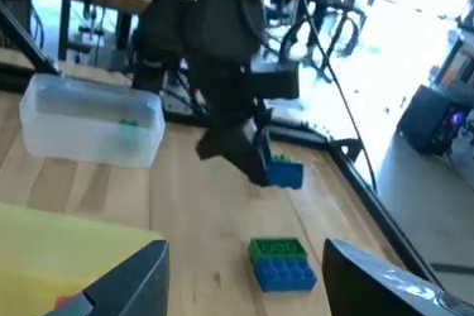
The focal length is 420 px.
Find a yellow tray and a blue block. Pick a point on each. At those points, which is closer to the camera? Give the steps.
Yellow tray: at (5, 257), depth ≈ 38.0 cm
Blue block: at (283, 274), depth ≈ 45.1 cm
Depths: 38.0 < 45.1
Closer to the camera: yellow tray
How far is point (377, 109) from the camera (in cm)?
393.9
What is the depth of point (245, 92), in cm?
43.9
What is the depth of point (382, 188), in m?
2.670
